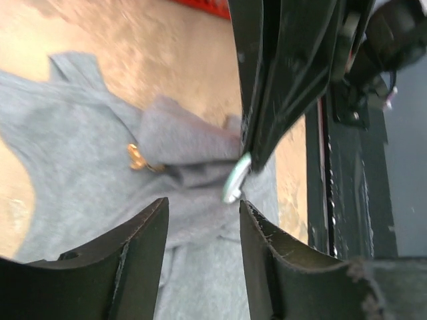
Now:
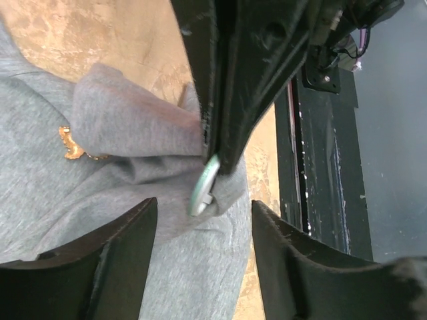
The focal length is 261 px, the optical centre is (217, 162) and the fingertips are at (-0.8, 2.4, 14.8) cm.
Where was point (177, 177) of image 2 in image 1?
[215, 183]
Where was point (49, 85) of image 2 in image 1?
[125, 110]
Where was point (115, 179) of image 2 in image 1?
[166, 186]
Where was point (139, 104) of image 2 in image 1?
[190, 122]
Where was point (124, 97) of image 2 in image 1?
[179, 118]
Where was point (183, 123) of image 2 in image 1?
[225, 135]
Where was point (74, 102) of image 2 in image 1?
[142, 123]
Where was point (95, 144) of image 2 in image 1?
[155, 155]
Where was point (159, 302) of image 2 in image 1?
[194, 301]
